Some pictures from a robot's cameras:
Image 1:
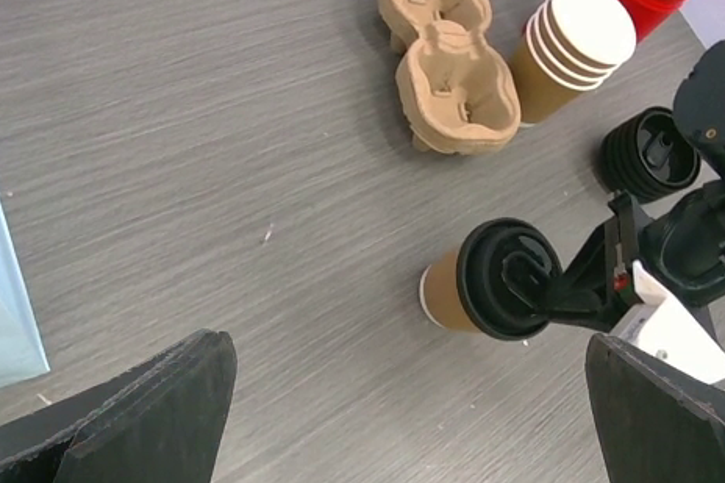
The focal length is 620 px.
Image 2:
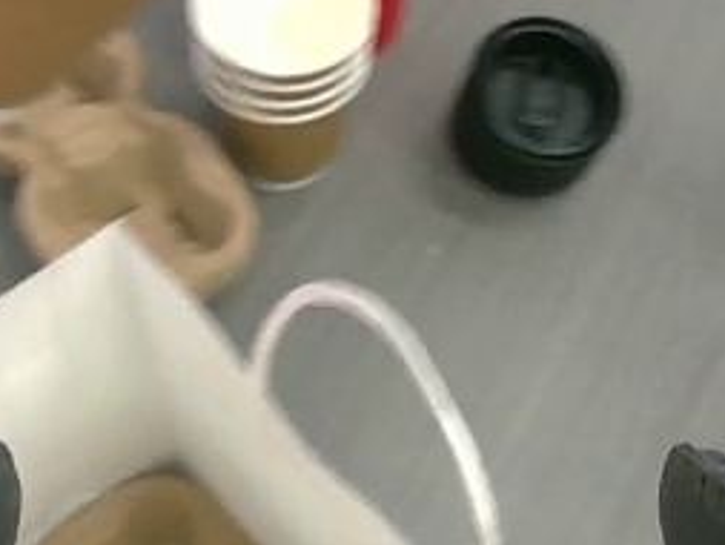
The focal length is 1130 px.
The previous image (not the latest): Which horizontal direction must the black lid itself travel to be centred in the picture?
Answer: left
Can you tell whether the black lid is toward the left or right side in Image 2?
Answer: right
